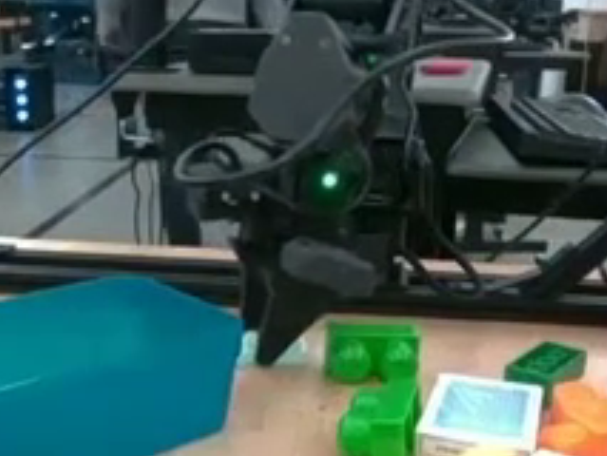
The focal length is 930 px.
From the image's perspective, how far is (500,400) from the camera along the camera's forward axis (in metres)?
0.544

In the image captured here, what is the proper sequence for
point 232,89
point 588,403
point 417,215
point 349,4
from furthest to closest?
point 232,89, point 417,215, point 349,4, point 588,403

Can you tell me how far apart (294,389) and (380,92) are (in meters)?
0.197

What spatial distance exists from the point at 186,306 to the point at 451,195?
616mm

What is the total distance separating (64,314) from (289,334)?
150 mm

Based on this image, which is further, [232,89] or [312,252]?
[232,89]

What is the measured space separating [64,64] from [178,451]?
5300 mm

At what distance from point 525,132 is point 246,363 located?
0.600 metres

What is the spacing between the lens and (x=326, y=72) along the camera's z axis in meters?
0.544

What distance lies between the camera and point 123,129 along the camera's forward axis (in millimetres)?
1270

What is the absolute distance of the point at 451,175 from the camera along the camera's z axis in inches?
43.05

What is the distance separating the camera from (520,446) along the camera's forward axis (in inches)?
19.17

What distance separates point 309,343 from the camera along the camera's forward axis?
0.689 meters

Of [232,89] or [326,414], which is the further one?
[232,89]

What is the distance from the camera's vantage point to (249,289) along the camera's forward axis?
659 mm

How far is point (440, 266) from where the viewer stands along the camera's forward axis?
0.824 meters

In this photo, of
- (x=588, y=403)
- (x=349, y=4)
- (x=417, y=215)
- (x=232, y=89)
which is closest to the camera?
(x=588, y=403)

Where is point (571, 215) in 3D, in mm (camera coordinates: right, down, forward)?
(309, -13, 1079)

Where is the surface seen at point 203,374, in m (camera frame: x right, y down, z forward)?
(-0.057, 0.085, 0.523)

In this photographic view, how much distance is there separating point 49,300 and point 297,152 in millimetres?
180

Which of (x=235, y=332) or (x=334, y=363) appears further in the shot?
(x=334, y=363)

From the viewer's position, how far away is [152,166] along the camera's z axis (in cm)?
142.1

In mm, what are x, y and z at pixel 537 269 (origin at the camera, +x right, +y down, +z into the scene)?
(190, 35, 756)
